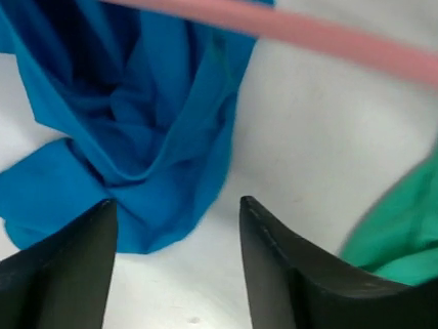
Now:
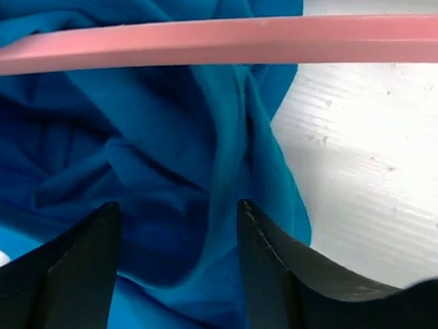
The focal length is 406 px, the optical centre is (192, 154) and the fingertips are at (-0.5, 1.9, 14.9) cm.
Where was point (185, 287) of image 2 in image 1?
[130, 191]
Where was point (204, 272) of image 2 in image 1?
[145, 184]
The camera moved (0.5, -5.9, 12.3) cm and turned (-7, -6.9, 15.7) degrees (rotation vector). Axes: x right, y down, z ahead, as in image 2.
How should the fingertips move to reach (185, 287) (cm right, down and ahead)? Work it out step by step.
In image 1: (130, 191)
Lens distortion: small
With the camera's turn undone = (130, 191) rotated by (7, 6.9, -15.7) degrees = (184, 150)
Shift in y = 150 − 287 = -137 px
Pixels from centre = 150 − 154 = -4 px
Depth = (focal length × move down − pixels from centre × move ahead) ÷ shift = (406 × (-5.9) − (-4) × 12.3) ÷ (-137) = (-2395.4 − (-49.2)) ÷ (-137) = -2346.2 ÷ (-137) = 17.1 cm
Right of the camera = (x − centre x) × depth ÷ focal length = (185 − 192) × 17.1 ÷ 406 = -0.3 cm
Down from the camera = (y − centre y) × depth ÷ focal length = (287 − 154) × 17.1 ÷ 406 = 5.6 cm
Offset = (right, down, depth) − fingertips = (-0.3, 5.6, 17.1) − (-0.5, 1.9, 14.9) = (0.2, 3.7, 2.2) cm
Would the fingertips close on that exact spot? no
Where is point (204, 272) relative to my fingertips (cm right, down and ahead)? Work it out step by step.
In image 1: (145, 184)
Lens distortion: small
With the camera's turn undone = (145, 184) rotated by (7, 6.9, -15.7) degrees = (197, 140)
Shift in y = 140 − 272 = -132 px
Pixels from centre = 140 − 154 = -14 px
Depth = (focal length × move down − pixels from centre × move ahead) ÷ shift = (406 × (-5.9) − (-14) × 12.3) ÷ (-132) = (-2395.4 − (-172.2)) ÷ (-132) = -2223.2 ÷ (-132) = 16.8 cm
Right of the camera = (x − centre x) × depth ÷ focal length = (204 − 192) × 16.8 ÷ 406 = 0.5 cm
Down from the camera = (y − centre y) × depth ÷ focal length = (272 − 154) × 16.8 ÷ 406 = 4.9 cm
Offset = (right, down, depth) − fingertips = (0.5, 4.9, 16.8) − (-0.5, 1.9, 14.9) = (1.0, 3.0, 1.9) cm
Would the fingertips close on that exact spot? no
